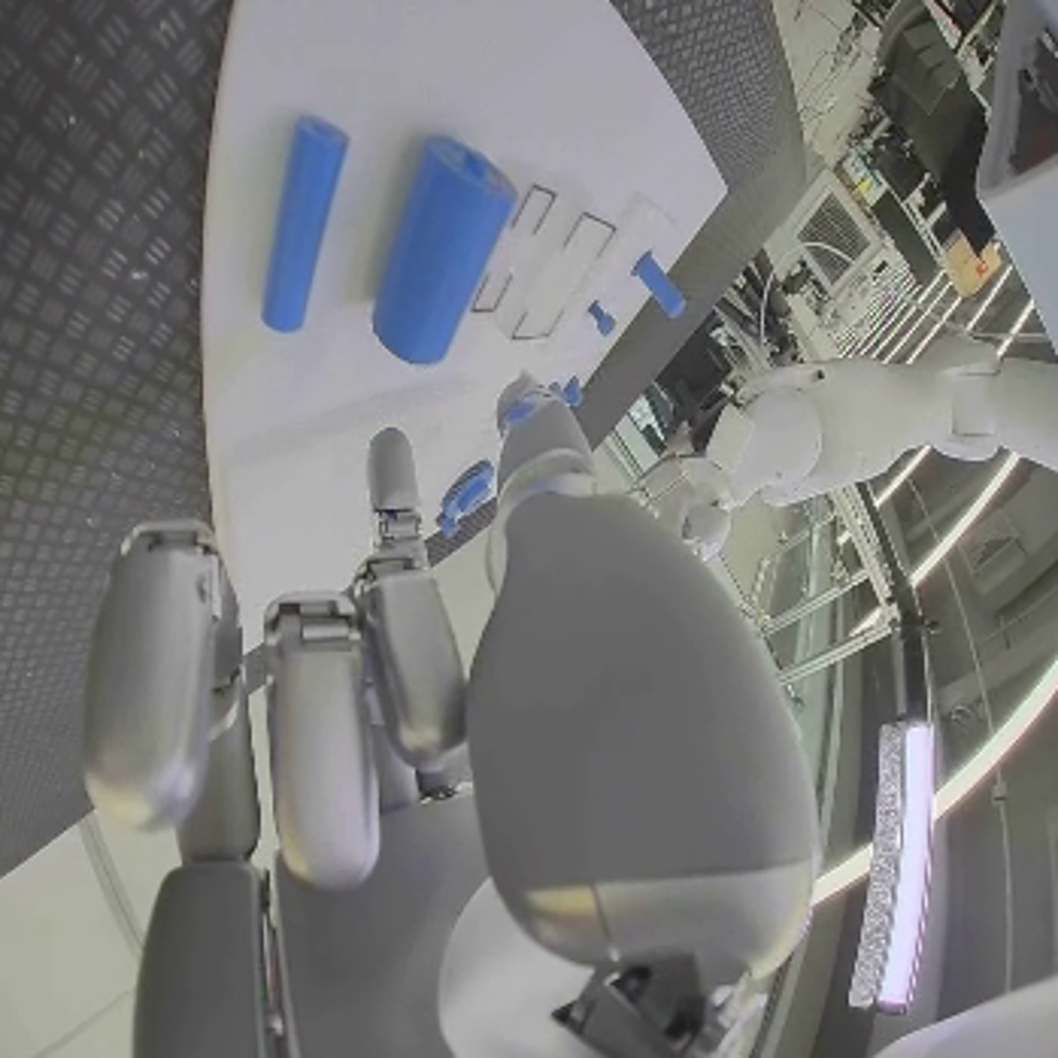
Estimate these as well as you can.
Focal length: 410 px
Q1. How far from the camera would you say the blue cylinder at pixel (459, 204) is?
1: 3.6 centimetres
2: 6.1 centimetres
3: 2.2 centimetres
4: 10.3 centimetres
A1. 4

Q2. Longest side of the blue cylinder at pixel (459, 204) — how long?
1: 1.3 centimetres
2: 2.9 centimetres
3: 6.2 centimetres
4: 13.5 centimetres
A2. 3

